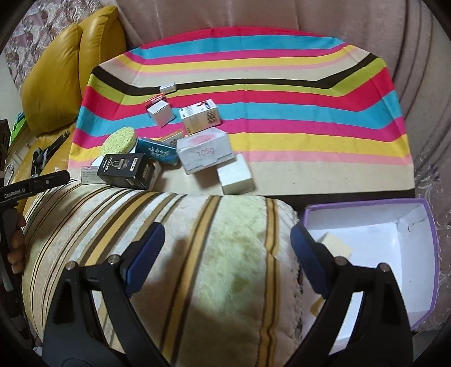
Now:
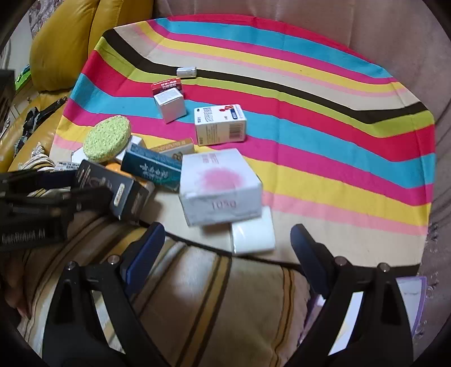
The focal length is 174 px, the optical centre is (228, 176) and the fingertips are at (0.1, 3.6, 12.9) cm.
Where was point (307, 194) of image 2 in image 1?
[276, 146]
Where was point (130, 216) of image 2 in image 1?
[141, 178]
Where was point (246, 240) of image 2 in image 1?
[229, 176]
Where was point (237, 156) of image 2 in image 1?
[214, 129]
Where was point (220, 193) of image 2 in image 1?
[201, 144]
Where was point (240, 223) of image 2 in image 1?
[222, 166]
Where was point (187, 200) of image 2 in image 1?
[182, 153]
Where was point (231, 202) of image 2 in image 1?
[210, 149]
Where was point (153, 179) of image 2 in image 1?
[159, 157]
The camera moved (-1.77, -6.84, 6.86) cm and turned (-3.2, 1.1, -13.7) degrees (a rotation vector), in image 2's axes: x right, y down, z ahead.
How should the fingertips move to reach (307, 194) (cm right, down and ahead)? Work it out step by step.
In image 1: (276, 146)
Lens distortion: small
Without the rotation = (276, 146) rotated by (3.2, -1.1, 13.7) degrees = (280, 148)
Shift in y = 148 - 194 = -46 px
Pixels from centre = 148 - 176 = -28 px
Depth = (focal length * move down - pixels from centre * move ahead) / shift = (174 * (-6.84) - (-28) * 6.86) / (-46) = (-1190.16 - (-192.08)) / (-46) = -998.08 / (-46) = 21.7 cm
Right of the camera ≈ 10.7 cm
Down from the camera ≈ 2.4 cm
From the fingertips = (right, down, depth) - fingertips = (10.7, 2.4, 21.7) - (0.1, 3.6, 12.9) = (10.6, -1.2, 8.8) cm
Is that point where the fingertips would close? no
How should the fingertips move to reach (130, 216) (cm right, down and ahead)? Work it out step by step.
In image 1: (141, 178)
Lens distortion: too large to triangulate
Estimated depth ≈ 14.1 cm
Right of the camera ≈ -9.2 cm
Down from the camera ≈ 3.7 cm
From the fingertips = (right, down, depth) - fingertips = (-9.2, 3.7, 14.1) - (0.1, 3.6, 12.9) = (-9.3, 0.1, 1.2) cm
Is that point where the fingertips would close? no
